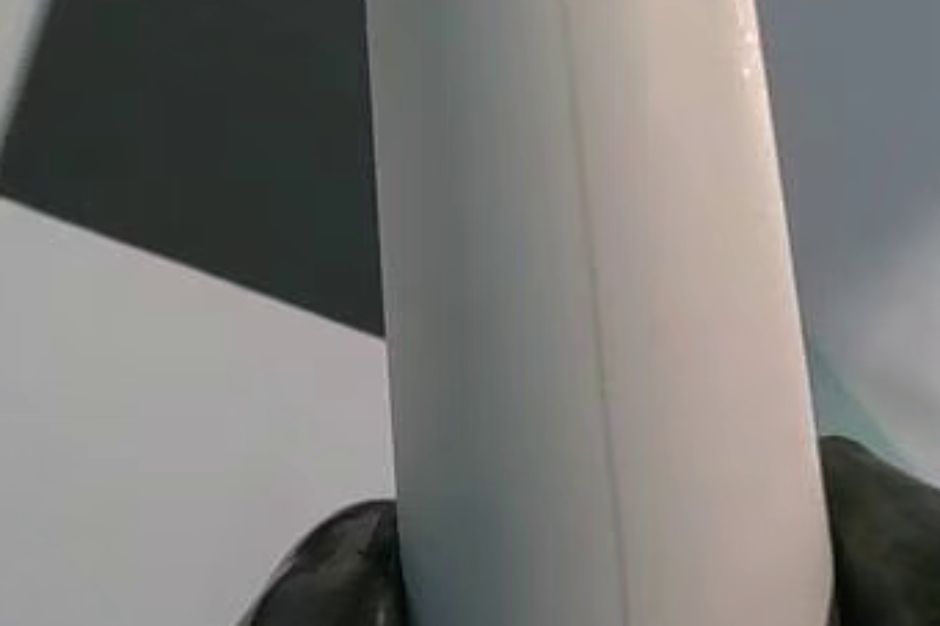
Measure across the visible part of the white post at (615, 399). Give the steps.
Physical span ≈ 3.0 cm
Edges: (395, 413), (805, 387)
Span in the image = √((805 - 395)² + (413 - 387)²) = 411 px
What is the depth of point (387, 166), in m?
0.089
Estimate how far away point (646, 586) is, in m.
0.071
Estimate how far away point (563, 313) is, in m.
0.076
